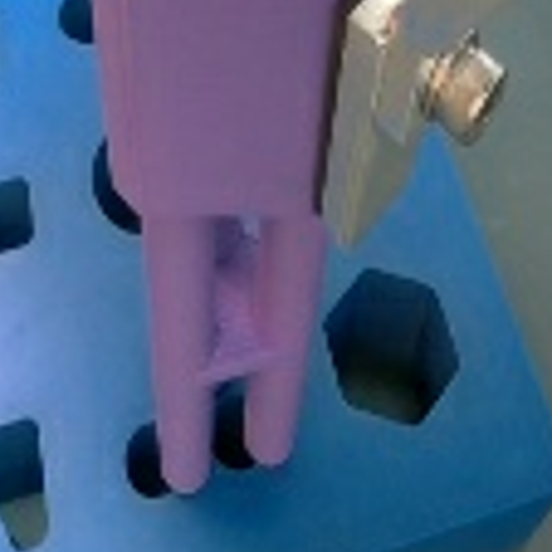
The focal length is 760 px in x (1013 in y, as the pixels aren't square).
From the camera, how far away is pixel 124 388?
0.244 metres

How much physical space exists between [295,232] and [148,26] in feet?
0.204

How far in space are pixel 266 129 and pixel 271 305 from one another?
62mm

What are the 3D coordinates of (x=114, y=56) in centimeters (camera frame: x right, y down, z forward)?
(-2.5, -2.6, 11.7)

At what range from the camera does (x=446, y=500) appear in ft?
0.770

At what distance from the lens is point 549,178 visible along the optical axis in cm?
34.3

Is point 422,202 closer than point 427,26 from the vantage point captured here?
No

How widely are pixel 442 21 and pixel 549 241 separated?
241 mm

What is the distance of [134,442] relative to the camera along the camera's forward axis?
0.240 m

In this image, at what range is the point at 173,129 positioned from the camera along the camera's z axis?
0.126 metres

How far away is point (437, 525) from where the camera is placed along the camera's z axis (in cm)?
23.2

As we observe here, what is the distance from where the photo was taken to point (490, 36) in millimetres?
374

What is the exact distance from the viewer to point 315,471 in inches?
9.30

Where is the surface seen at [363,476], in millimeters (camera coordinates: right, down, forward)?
(26, 45, 236)

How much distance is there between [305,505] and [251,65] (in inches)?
5.42

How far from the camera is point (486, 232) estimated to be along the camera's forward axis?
331mm

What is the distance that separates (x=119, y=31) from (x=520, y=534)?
0.207 metres

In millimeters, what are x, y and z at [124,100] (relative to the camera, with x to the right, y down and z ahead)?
(-25, -22, 122)

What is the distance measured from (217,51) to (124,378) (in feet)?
0.475

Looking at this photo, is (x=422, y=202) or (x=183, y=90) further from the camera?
(x=422, y=202)
